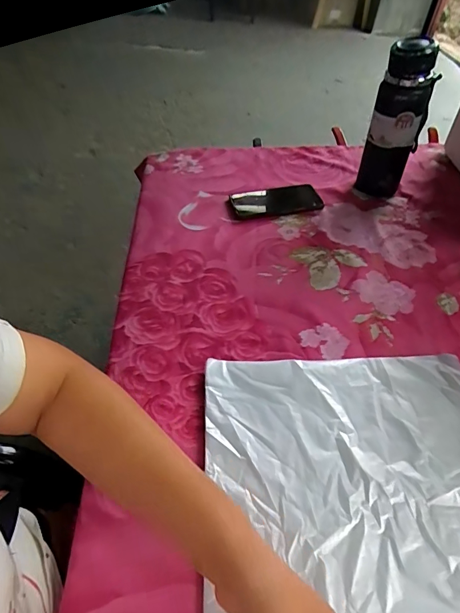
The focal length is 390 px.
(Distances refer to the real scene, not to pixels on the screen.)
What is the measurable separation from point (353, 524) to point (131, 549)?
0.673 feet

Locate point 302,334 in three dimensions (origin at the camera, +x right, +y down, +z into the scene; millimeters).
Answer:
(95, 37, 520)

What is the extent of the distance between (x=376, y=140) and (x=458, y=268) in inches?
9.67

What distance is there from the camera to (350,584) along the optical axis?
0.34m

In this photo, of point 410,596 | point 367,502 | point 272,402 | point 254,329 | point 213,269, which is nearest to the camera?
point 410,596

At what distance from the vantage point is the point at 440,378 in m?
0.46

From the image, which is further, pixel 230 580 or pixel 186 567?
pixel 186 567

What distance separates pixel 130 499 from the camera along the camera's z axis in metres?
0.30

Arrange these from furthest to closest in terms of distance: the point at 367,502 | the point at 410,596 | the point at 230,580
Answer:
the point at 367,502, the point at 410,596, the point at 230,580

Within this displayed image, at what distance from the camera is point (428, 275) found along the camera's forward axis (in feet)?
1.94

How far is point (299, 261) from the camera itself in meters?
0.61

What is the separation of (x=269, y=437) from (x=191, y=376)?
118 mm

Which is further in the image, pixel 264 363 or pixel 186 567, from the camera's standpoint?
pixel 264 363

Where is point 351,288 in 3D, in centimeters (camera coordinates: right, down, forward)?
(17.7, -2.6, 57.5)

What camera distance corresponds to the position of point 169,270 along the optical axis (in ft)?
1.96

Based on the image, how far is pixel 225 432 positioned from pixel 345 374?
0.532 ft

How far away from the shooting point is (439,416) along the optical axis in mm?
435

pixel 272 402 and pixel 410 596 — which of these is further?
pixel 272 402

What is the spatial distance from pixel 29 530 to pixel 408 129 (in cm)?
74.0

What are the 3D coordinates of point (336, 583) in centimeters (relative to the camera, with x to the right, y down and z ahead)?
(9.1, 23.6, 33.5)

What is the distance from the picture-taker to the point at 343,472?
396mm

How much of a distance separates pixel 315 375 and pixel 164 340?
0.645ft

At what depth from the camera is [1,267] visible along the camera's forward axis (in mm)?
1476
